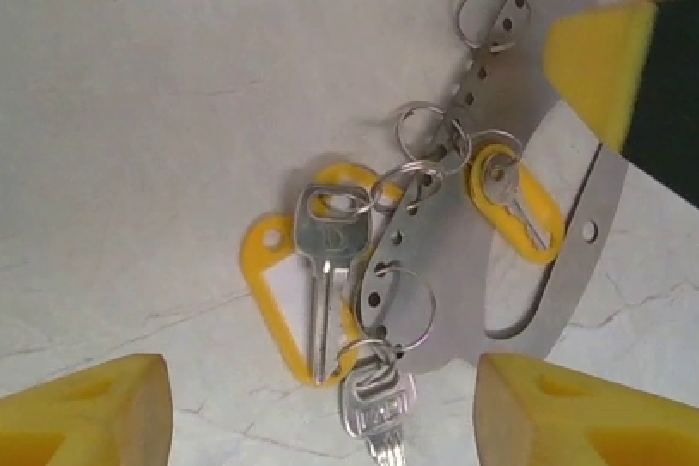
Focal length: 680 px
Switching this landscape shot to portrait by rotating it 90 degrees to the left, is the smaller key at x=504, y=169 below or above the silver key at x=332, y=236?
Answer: above
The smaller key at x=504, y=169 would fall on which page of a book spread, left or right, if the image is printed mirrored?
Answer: left
